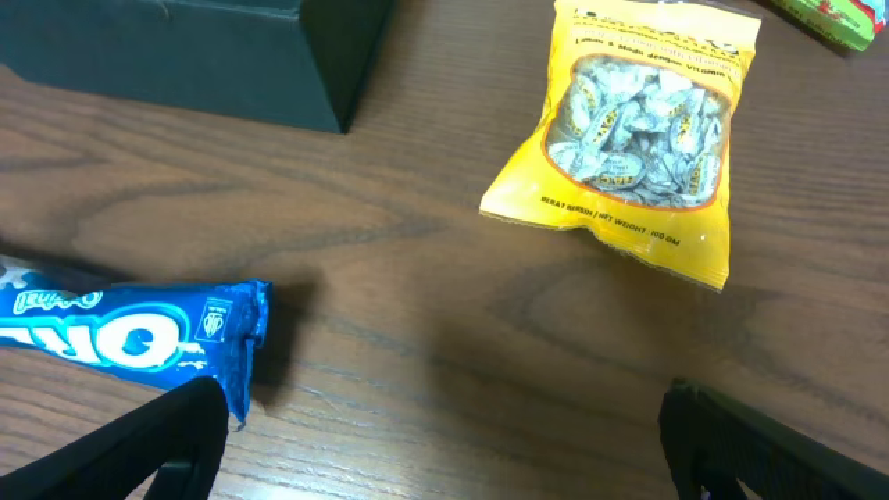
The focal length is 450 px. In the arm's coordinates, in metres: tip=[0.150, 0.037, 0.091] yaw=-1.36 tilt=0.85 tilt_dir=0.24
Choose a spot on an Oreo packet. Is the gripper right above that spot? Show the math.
Oreo packet: at (161, 335)
Going straight down, the gripper lands at: (449, 430)
Error right in the image ≈ -0.107 m
Error up in the image ≈ 0.031 m
Image right, in the arm's axes = (cos(yaw), sin(yaw)) = (cos(-1.36), sin(-1.36)) = (0.209, -0.978)
Image up, in the arm's axes = (-sin(yaw), cos(yaw)) = (0.978, 0.209)
Move = error right · image right + error up · image up = -0.107 · (0.209, -0.978) + 0.031 · (0.978, 0.209) = (0.008, 0.111) m
Target = tip + move = (0.150, 0.037) + (0.008, 0.111) = (0.158, 0.148) m
Length of the move = √(0.008² + 0.111²) = 0.111 m
Lined up (within 0.02 m)? 0.111 ≥ 0.02, so no
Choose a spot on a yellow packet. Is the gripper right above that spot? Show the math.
Yellow packet: at (616, 171)
Going straight down, the gripper lands at: (449, 430)
Error right in the image ≈ 0.075 m
Error up in the image ≈ 0.107 m
Image right, in the arm's axes = (cos(yaw), sin(yaw)) = (cos(-1.36), sin(-1.36)) = (0.209, -0.978)
Image up, in the arm's axes = (-sin(yaw), cos(yaw)) = (0.978, 0.209)
Move = error right · image right + error up · image up = 0.075 · (0.209, -0.978) + 0.107 · (0.978, 0.209) = (0.120, -0.051) m
Target = tip + move = (0.150, 0.037) + (0.120, -0.051) = (0.270, -0.014) m
Length of the move = √(0.120² + (-0.051)²) = 0.130 m
Lined up (within 0.02 m)? 0.130 ≥ 0.02, so no
